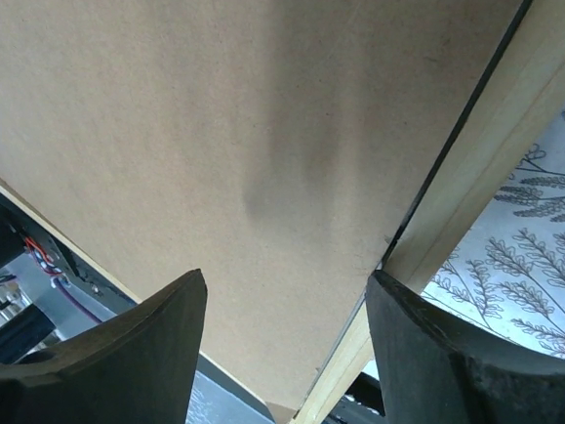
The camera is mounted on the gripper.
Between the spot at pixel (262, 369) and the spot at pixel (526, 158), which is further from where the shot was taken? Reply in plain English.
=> The spot at pixel (262, 369) is deeper.
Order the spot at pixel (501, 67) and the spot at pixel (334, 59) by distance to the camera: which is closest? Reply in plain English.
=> The spot at pixel (501, 67) is closer.
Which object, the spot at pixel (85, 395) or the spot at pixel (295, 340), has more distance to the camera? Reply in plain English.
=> The spot at pixel (295, 340) is the farther one.
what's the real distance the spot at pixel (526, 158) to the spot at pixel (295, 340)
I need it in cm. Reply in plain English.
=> My estimate is 14.6 centimetres.
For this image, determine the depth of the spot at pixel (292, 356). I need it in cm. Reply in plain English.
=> Looks like 22.9 centimetres.
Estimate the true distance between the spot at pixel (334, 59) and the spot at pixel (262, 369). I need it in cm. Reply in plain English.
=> About 20.8 centimetres.
